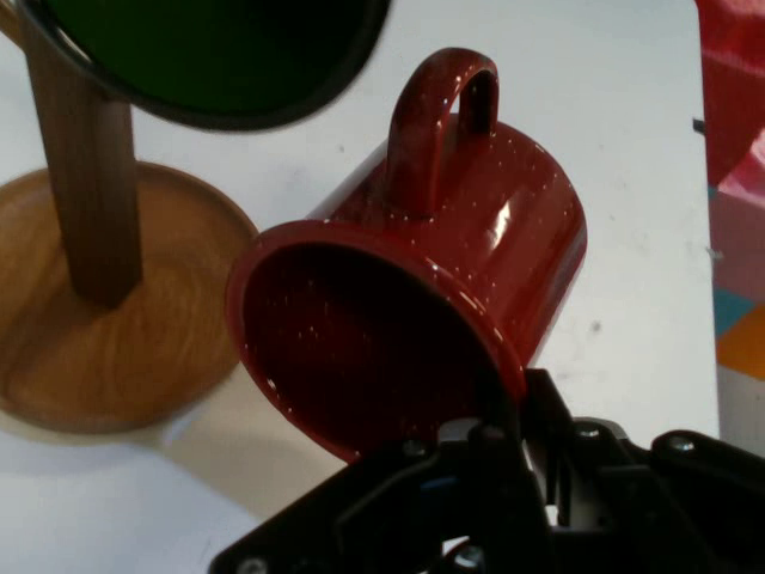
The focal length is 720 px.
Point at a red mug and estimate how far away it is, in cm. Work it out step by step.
Pixel: (352, 358)
Endpoints: (292, 421), (546, 153)
Span in pixels = sqrt((546 - 292)^2 + (421 - 153)^2) = 369 px
True span: about 10.9 cm
Depth = focal length * true span / span in pixels = 720 * 10.9 / 369 = 21.3 cm
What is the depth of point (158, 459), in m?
0.310
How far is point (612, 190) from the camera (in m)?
0.468
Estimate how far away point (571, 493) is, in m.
0.132
